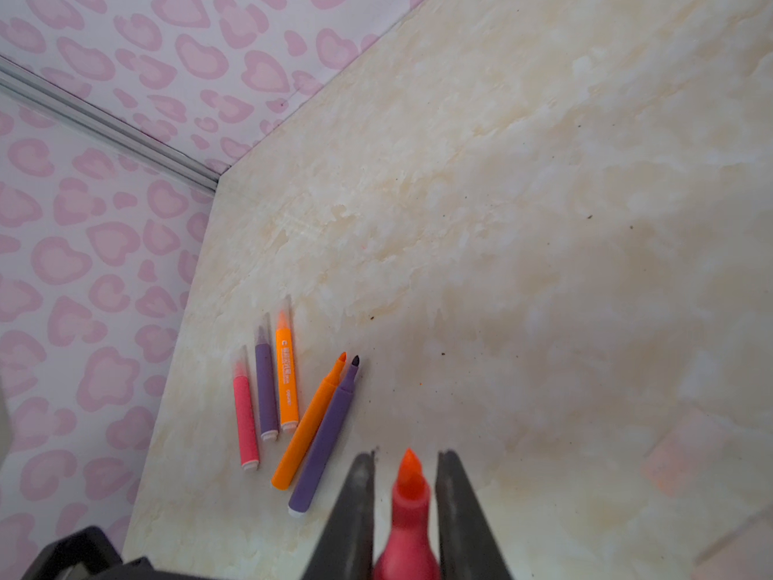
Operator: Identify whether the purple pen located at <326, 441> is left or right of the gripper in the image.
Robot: Left.
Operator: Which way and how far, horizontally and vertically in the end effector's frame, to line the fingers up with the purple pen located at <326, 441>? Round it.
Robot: Left 6cm and down 18cm.
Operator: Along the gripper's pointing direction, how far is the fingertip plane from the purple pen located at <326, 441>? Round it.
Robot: 15cm.
